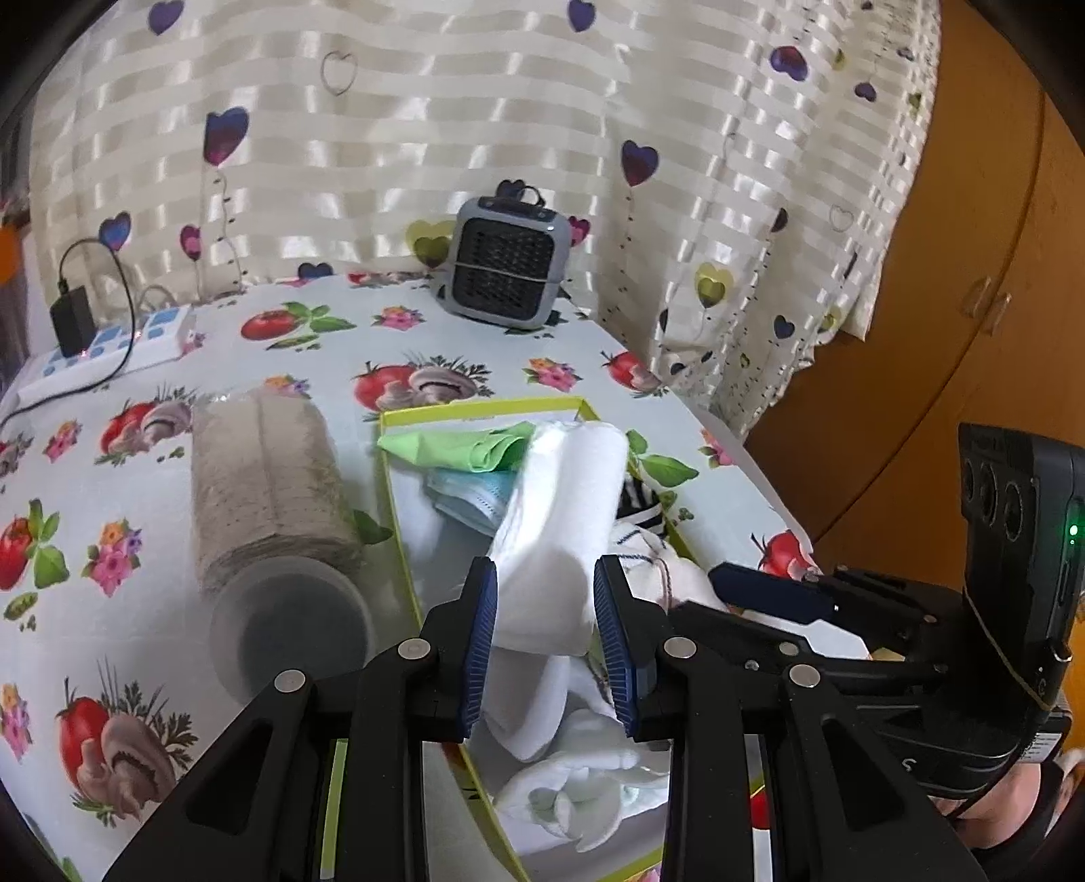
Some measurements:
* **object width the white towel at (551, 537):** 4 centimeters
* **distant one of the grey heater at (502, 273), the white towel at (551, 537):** The grey heater
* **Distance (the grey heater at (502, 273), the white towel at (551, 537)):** 32 centimeters
